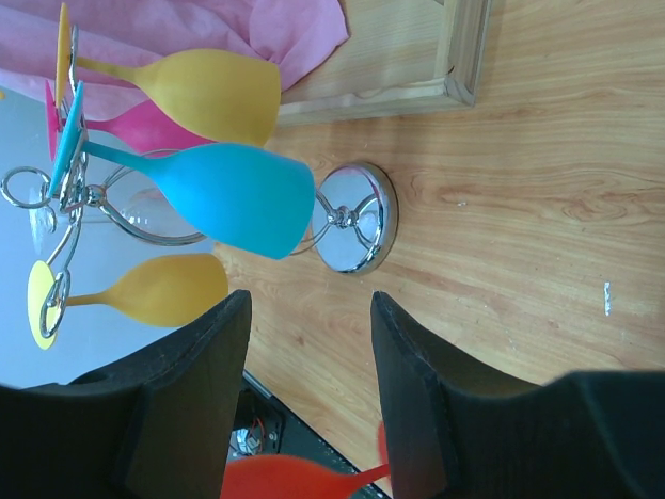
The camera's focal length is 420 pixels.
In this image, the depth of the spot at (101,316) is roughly 833 millimetres.
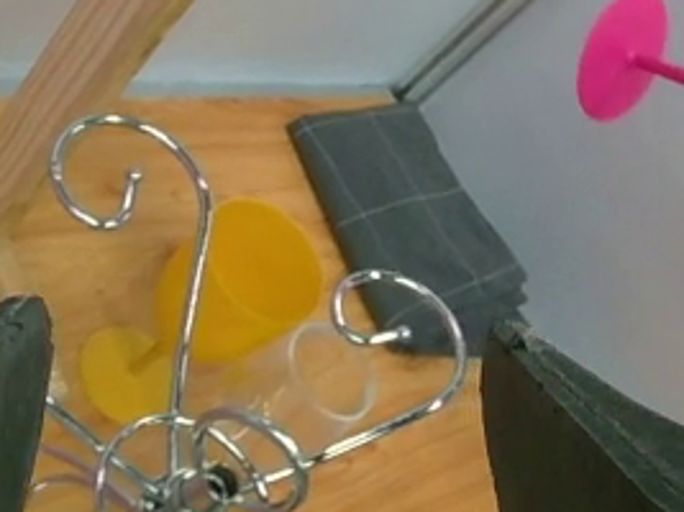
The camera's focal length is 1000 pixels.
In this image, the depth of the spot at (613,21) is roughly 520 millimetres.
